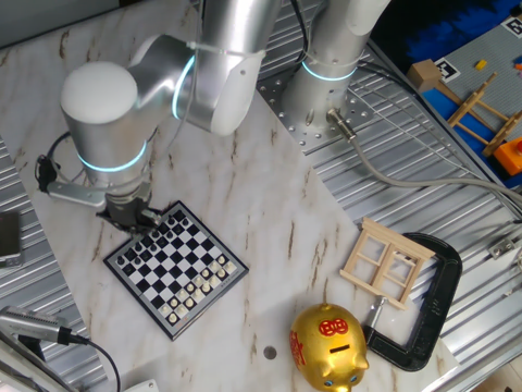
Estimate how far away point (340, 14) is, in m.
0.932
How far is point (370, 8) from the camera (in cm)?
90.1
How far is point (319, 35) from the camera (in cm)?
100.5
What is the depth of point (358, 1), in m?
0.877
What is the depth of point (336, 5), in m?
0.925
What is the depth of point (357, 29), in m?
0.954
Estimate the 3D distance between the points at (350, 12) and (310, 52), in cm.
15.5
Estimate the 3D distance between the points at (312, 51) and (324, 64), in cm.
3.7
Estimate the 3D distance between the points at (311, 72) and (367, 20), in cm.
17.7
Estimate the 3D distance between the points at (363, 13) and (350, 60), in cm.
13.9
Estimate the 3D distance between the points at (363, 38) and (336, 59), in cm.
6.4
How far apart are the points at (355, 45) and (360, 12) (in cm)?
10.2
